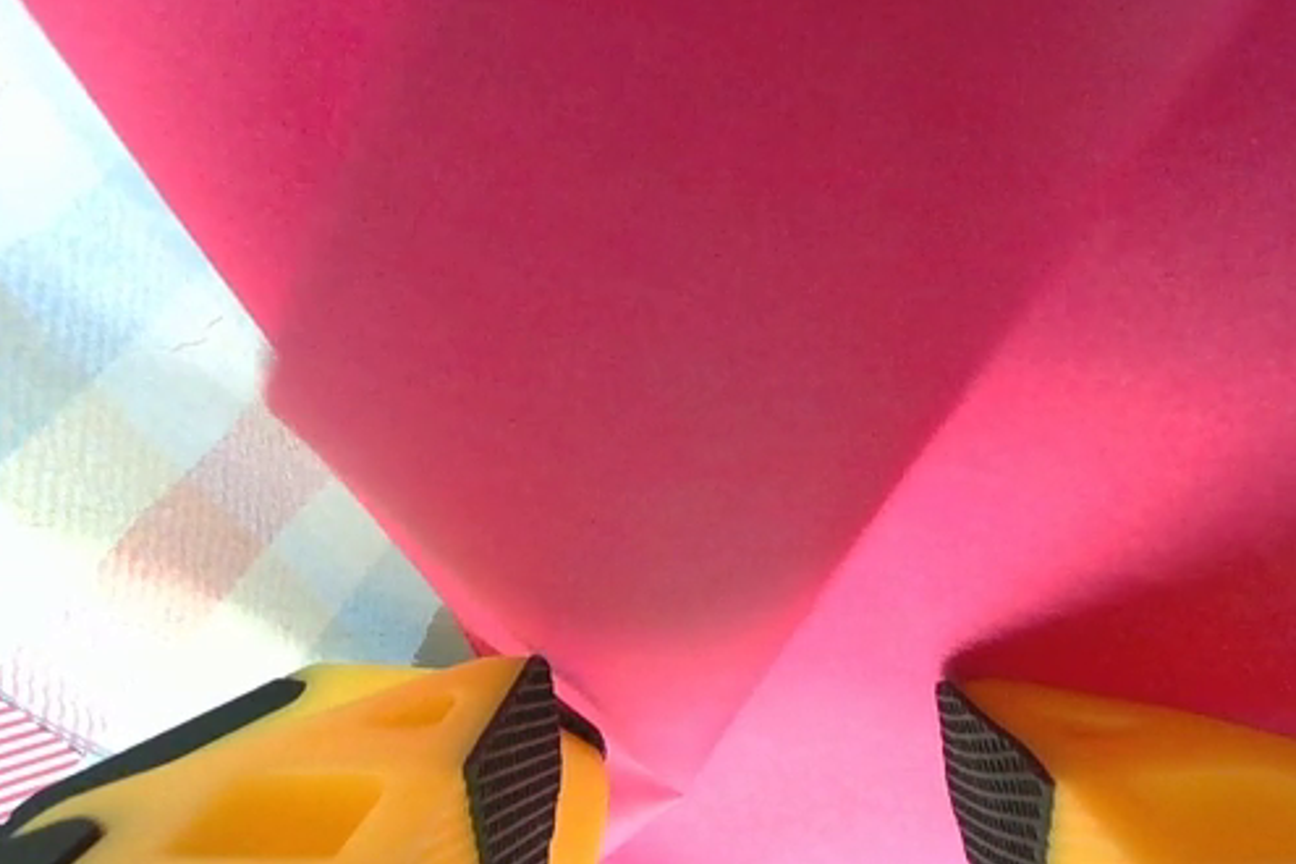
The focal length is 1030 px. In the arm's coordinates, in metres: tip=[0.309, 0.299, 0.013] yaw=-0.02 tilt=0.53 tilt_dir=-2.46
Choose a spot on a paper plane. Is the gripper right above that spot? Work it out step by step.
Paper plane: at (836, 79)
Spot straight below the gripper: (784, 653)
Offset right in the picture ~ 0.003 m
Offset up in the picture ~ 0.064 m
Picture right, in the arm's axes = (cos(yaw), sin(yaw)) = (cos(-0.02), sin(-0.02)) = (1.000, -0.020)
Picture up, in the arm's axes = (-sin(yaw), cos(yaw)) = (0.020, 1.000)
Move = offset right * picture right + offset up * picture up = 0.003 * (1.000, -0.020) + 0.064 * (0.020, 1.000) = (0.004, 0.064) m
Goal = tip + move = (0.309, 0.299) + (0.004, 0.064) = (0.313, 0.363) m
Length of the move = sqrt(0.004**2 + 0.064**2) = 0.064 m
Lined up (within 0.02 m)? 0.064 >= 0.02, so no
